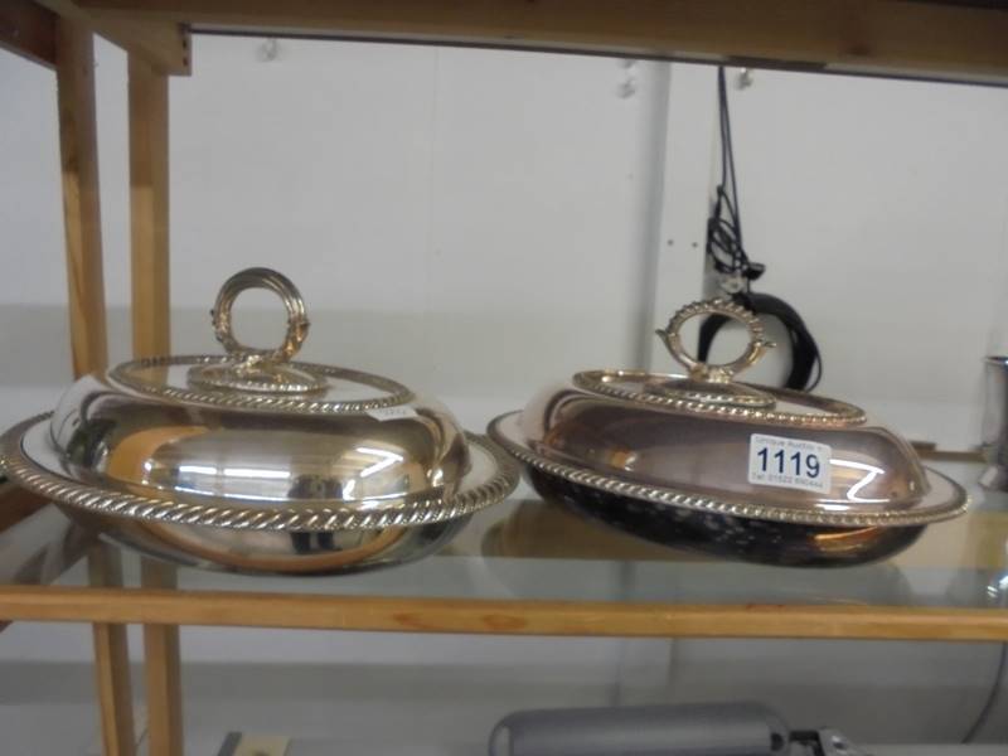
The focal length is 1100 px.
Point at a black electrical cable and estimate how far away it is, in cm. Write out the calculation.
Position in the image: (747, 269)
Endpoints: (720, 67), (788, 387)
Apparent span = √((788 − 720)² + (387 − 67)²) = 327 px
Real span ≈ 28.9 cm
Depth = focal length × real span / apparent span = 1100 × 28.9 / 327 = 97.2 cm
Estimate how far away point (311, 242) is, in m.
0.964
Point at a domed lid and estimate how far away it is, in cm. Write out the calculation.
Position in the image: (727, 444)
Endpoints: (500, 417), (962, 489)
Apparent span = √((962 − 500)² + (489 − 417)²) = 468 px
Real span ≈ 25.7 cm
Depth = focal length × real span / apparent span = 1100 × 25.7 / 468 = 60.4 cm
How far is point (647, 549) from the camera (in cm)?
64.4
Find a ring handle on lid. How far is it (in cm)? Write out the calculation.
Position in the image: (258, 360)
Endpoints: (258, 267), (260, 392)
Apparent span = √((260 − 258)² + (392 − 267)²) = 125 px
Real span ≈ 7.0 cm
Depth = focal length × real span / apparent span = 1100 × 7.0 / 125 = 61.6 cm
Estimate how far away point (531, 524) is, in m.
0.692
